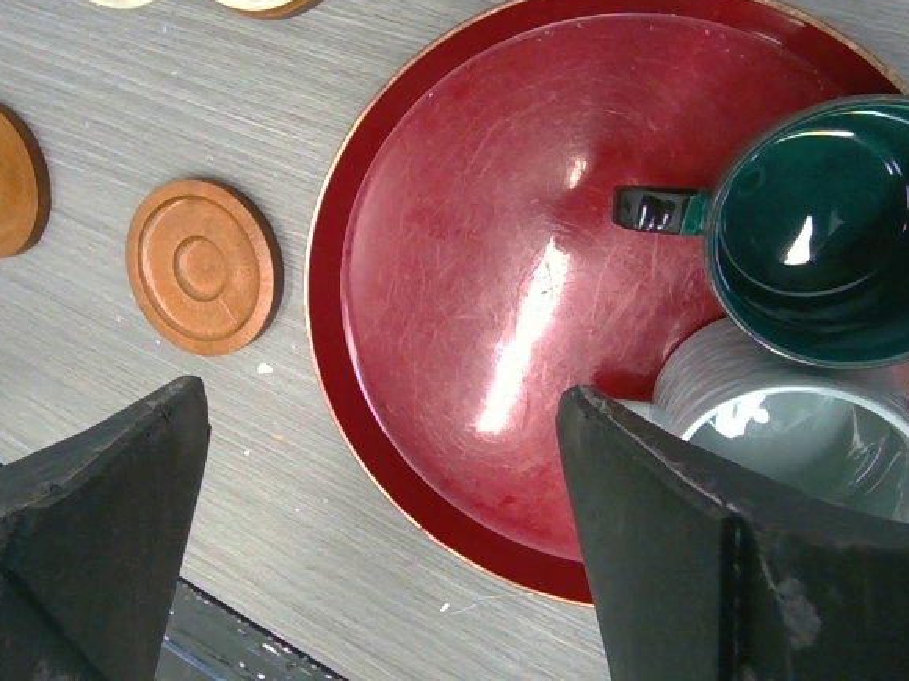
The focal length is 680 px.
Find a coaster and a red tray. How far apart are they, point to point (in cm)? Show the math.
Coaster: at (201, 246), depth ≈ 41.2 cm
Red tray: at (488, 298), depth ≈ 35.9 cm
Difference in the image plane ≈ 17.0 cm
Depth difference = 41.2 − 35.9 = 5.3 cm
Straight-line distance = √(difference in the image plane² + depth difference²) = √(17.0² + 5.3²) = 17.8 cm
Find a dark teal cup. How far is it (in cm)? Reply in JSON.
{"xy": [861, 219], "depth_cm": 27.9}
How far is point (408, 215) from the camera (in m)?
0.363
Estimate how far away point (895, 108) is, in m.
0.208
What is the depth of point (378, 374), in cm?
39.4
